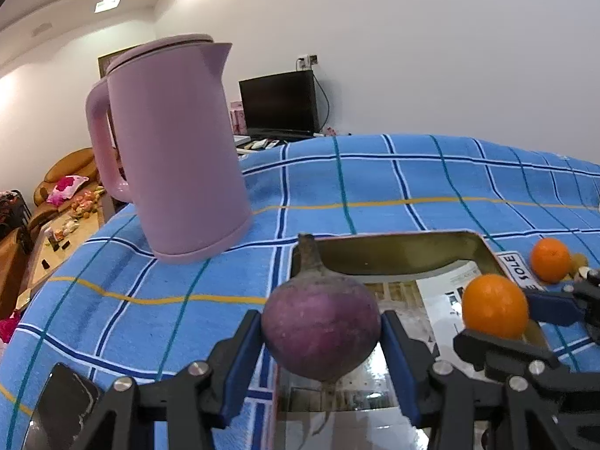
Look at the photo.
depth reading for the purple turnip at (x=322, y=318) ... 0.095 m
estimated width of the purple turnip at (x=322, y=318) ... 0.047 m
